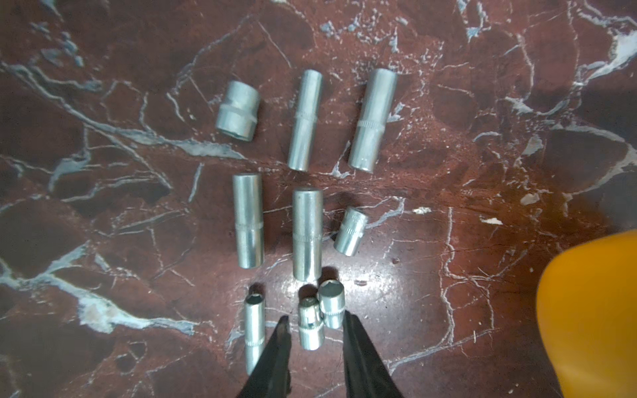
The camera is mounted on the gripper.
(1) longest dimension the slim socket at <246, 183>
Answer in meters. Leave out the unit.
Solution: 0.048
